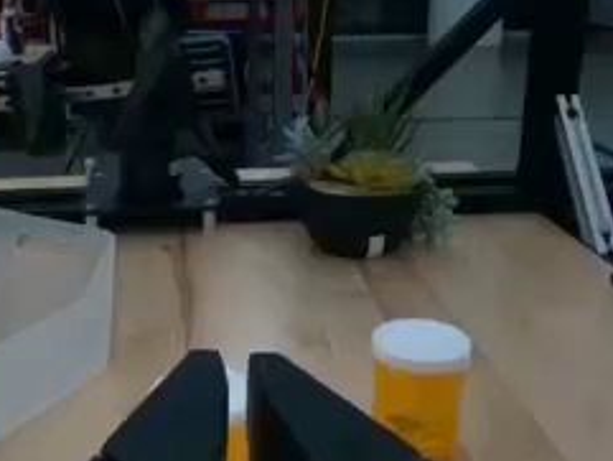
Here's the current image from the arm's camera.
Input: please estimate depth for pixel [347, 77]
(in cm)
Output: Approximately 478.1 centimetres.
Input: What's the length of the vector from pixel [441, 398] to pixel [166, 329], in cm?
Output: My estimate is 22.7 centimetres.
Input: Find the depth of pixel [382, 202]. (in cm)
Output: It's roughly 66.8 centimetres from the lens.
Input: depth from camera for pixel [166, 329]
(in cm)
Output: Around 56.0 centimetres.
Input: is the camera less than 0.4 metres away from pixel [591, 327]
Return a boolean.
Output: False
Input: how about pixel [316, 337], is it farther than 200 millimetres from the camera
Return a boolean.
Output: True
